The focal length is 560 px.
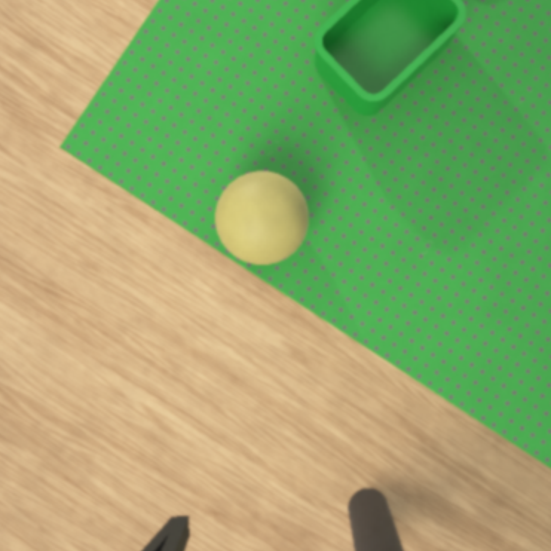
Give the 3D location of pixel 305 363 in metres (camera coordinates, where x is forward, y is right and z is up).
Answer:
(1.258, 0.067, -0.193)

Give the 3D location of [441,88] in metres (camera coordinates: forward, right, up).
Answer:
(0.479, 0.146, 0.164)

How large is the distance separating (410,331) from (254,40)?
0.288 meters

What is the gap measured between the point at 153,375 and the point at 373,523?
0.553m

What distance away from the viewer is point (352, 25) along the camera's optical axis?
1.573ft

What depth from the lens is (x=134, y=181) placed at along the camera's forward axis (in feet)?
1.628

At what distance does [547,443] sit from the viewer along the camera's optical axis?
18.89 inches

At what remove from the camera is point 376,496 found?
120.9cm

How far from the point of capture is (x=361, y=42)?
1.572 feet

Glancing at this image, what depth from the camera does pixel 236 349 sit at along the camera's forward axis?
126.6 centimetres

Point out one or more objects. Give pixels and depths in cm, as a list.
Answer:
- tray [388, 33]: 47.8 cm
- ball [262, 217]: 41.6 cm

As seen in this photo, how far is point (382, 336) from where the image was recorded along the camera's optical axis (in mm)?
486

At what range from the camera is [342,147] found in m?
0.485
